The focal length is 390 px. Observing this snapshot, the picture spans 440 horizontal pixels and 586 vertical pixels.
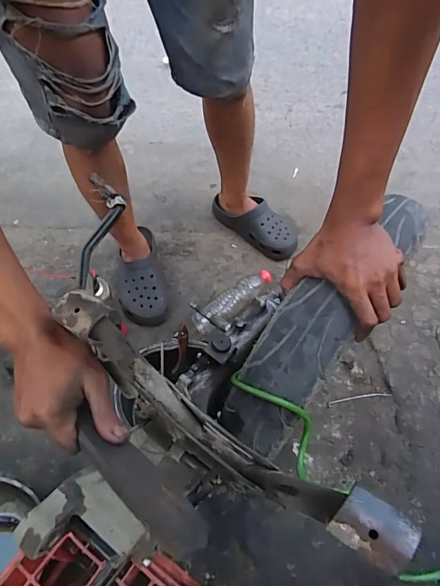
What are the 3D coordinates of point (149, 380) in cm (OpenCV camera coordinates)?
(-6.4, 7.9, 34.6)

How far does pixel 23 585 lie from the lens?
0.47 metres

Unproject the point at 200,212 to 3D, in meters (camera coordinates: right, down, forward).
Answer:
(-0.058, -0.228, 1.154)

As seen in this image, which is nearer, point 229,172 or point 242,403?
point 242,403

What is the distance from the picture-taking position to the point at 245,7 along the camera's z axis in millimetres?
622

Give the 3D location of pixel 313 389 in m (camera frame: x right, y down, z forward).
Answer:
(0.107, 0.112, 0.453)

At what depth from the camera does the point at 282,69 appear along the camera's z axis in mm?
1552

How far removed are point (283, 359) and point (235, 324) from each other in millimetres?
136

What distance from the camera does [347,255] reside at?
43.0cm

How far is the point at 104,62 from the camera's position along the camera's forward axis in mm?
556

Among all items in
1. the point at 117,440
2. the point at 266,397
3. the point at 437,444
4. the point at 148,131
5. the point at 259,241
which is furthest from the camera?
the point at 148,131

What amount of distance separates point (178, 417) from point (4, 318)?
7.30 inches

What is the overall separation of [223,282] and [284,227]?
0.21 meters

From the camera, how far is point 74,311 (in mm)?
297

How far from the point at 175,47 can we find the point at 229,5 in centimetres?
9.9

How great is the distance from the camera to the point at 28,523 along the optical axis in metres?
0.33

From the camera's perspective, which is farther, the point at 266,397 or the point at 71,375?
the point at 266,397

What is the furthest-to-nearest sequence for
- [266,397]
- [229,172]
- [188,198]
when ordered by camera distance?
[188,198] > [229,172] > [266,397]

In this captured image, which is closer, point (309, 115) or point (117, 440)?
point (117, 440)

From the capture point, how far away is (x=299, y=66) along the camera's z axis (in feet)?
5.17

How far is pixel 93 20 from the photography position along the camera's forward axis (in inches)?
20.29

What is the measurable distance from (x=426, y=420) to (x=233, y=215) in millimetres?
682

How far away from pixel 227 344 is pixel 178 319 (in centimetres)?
44.5
